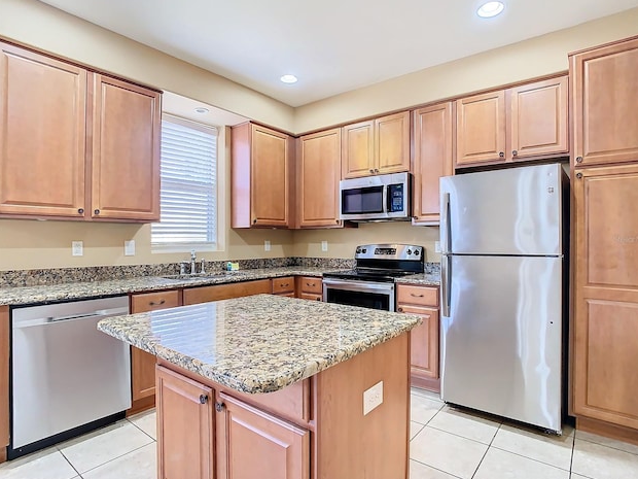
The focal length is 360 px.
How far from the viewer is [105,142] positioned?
254cm

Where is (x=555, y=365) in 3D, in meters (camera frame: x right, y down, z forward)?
(1.45, 0.77, 2.22)

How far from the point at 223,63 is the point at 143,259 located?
1763 millimetres

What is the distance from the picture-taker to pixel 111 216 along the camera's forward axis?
2597 millimetres

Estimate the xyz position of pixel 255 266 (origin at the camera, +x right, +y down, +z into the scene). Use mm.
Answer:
(-693, 294, 4013)

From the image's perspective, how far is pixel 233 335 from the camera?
1.21m

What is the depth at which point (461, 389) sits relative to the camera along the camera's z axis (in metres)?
2.57

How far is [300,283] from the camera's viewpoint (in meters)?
3.61

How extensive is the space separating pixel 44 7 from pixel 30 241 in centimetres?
148

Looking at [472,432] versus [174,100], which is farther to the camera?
[174,100]

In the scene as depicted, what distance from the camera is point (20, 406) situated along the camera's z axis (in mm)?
1993

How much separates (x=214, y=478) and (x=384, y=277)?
2.08m

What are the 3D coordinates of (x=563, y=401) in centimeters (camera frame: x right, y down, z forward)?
(160, 106, 237)

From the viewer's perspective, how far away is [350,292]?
10.5 ft

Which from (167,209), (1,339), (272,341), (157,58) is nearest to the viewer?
(272,341)

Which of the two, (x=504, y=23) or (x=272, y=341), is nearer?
(x=272, y=341)

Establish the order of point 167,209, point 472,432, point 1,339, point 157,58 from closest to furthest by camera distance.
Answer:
1. point 1,339
2. point 472,432
3. point 157,58
4. point 167,209

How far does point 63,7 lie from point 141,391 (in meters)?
2.54

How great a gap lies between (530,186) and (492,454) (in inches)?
63.1

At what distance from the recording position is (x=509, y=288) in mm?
2359

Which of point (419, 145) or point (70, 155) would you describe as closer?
point (70, 155)

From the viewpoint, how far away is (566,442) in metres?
2.18

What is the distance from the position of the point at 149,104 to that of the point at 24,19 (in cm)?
81
